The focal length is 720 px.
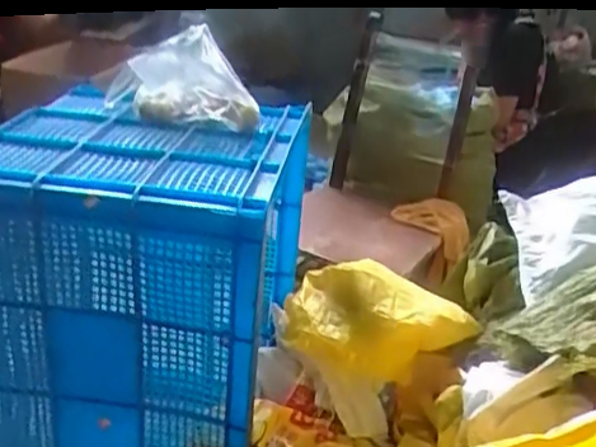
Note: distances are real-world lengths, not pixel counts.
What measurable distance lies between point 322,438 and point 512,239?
22.23 inches

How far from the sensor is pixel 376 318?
1235 mm

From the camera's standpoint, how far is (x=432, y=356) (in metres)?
1.335

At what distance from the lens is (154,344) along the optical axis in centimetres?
107.9

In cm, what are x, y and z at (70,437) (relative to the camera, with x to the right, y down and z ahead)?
(-37.0, 34.9, 115.8)

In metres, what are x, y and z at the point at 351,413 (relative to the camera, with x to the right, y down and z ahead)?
(0.088, 0.314, 1.197)

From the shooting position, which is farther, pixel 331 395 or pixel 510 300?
pixel 510 300

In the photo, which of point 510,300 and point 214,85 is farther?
point 510,300

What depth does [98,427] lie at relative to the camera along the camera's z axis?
3.766 ft

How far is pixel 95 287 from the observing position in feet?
3.456

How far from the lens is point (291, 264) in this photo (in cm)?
157.6

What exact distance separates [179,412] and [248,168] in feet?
1.306

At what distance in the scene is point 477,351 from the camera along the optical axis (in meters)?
1.345

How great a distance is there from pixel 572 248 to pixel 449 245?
40.3 cm

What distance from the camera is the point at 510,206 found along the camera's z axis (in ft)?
4.951

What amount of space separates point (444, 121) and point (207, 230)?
0.924 m

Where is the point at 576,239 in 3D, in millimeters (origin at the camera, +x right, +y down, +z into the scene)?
(520, 30, 1375)

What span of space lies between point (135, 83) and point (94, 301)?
0.409 metres

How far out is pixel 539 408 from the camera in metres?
1.135

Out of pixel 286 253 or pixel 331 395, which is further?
pixel 286 253

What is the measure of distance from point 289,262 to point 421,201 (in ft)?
1.285

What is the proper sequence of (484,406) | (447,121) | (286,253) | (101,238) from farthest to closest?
1. (447,121)
2. (286,253)
3. (484,406)
4. (101,238)

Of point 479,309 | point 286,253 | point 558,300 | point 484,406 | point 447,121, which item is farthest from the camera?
point 447,121
